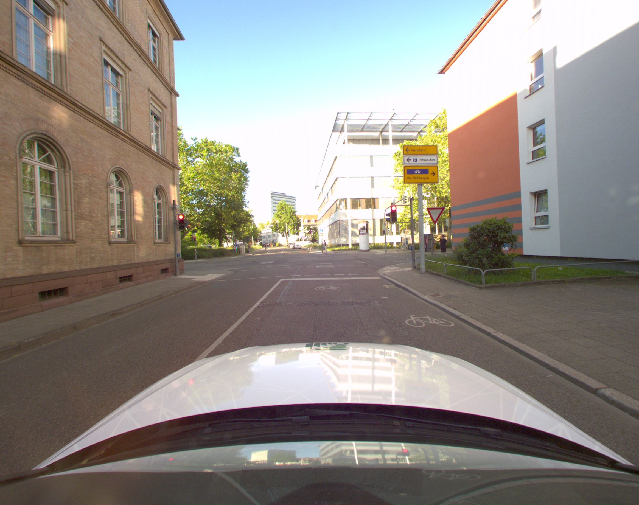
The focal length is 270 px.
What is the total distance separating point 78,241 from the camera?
8.18 meters

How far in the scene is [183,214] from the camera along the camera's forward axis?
1407 centimetres

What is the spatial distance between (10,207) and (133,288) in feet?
15.4

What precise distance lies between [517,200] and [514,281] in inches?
242

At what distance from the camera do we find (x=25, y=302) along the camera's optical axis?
21.4ft

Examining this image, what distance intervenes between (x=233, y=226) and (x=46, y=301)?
40377 mm

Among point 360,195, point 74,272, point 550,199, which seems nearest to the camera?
point 74,272

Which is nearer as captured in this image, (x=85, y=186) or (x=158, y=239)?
(x=85, y=186)

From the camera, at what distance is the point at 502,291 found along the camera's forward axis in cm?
697

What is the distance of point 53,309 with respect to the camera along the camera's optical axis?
23.3 ft

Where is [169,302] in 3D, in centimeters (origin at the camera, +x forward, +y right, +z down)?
(822, -453, 147)

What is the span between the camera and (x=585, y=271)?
25.5 ft

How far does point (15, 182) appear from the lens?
6.36 metres

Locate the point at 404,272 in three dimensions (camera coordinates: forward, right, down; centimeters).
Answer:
(1223, 392, 87)

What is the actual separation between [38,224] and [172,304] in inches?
156

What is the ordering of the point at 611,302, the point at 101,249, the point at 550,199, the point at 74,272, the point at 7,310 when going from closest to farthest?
the point at 611,302
the point at 7,310
the point at 74,272
the point at 101,249
the point at 550,199

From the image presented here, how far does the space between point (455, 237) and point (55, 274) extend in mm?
18411

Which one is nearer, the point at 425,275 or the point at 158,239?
the point at 425,275

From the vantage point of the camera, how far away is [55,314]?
257 inches

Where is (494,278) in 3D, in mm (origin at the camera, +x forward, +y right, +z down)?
(7758, 5154, 734)

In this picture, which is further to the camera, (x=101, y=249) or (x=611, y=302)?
(x=101, y=249)

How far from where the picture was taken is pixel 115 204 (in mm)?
10246

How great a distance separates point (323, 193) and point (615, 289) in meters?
70.2
